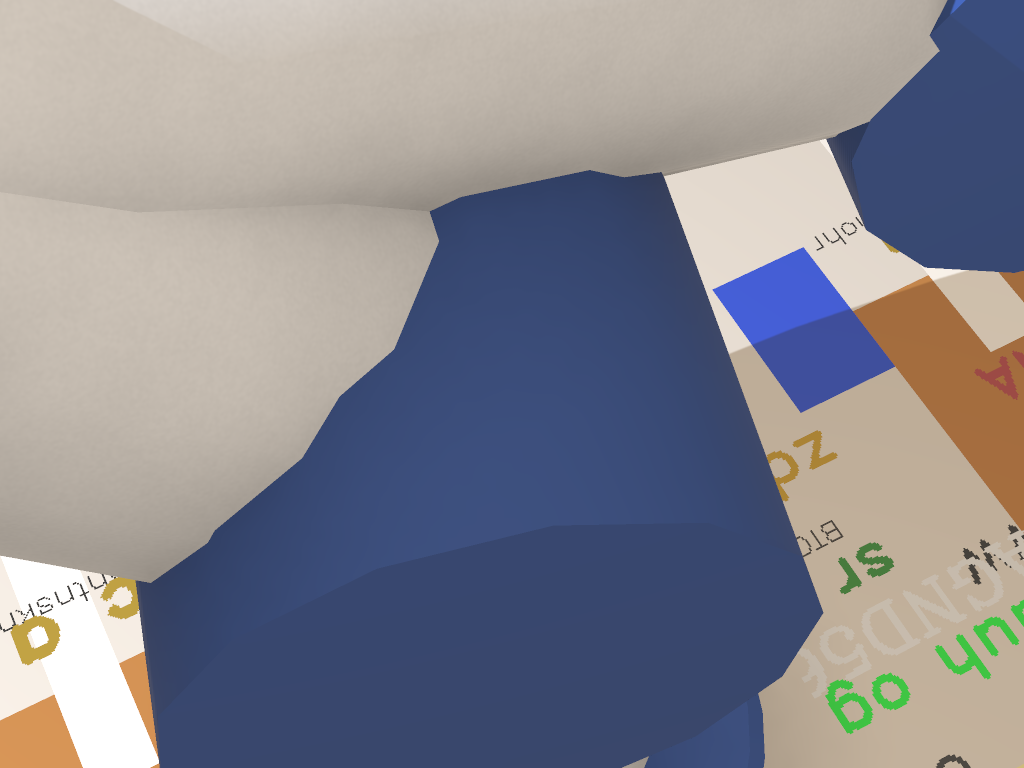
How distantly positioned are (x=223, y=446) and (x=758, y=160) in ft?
1.231

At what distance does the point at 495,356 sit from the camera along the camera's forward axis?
24.1cm

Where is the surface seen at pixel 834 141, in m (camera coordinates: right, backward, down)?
(0.064, -0.338, -0.048)

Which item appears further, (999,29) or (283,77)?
(999,29)

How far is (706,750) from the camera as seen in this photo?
43.3 centimetres

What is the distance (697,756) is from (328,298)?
23.4 cm

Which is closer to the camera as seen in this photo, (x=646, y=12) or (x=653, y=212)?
(x=646, y=12)

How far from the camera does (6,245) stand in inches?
7.99

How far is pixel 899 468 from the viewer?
0.511 m

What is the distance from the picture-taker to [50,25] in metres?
0.198

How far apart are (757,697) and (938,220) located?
15.3cm

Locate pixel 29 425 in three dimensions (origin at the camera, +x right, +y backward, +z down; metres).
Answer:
(-0.060, -0.214, 0.005)

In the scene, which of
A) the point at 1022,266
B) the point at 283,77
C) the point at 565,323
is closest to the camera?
the point at 283,77

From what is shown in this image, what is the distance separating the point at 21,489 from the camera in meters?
0.221

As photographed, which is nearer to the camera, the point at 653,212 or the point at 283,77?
the point at 283,77

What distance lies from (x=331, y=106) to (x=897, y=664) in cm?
30.8

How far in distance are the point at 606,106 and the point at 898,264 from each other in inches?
12.34

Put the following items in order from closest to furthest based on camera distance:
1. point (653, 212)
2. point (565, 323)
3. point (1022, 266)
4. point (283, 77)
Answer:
point (283, 77) → point (565, 323) → point (653, 212) → point (1022, 266)

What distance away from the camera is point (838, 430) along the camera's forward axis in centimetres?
51.9

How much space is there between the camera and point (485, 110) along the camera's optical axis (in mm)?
242

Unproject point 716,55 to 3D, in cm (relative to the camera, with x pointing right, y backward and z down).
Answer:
(3.2, -26.5, -5.1)

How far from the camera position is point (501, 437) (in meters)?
0.234

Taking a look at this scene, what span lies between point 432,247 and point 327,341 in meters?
0.025
